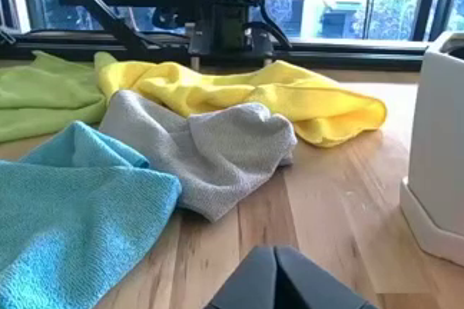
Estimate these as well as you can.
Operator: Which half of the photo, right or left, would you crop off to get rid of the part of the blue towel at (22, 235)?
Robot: left
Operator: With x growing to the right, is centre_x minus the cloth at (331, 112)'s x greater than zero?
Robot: no
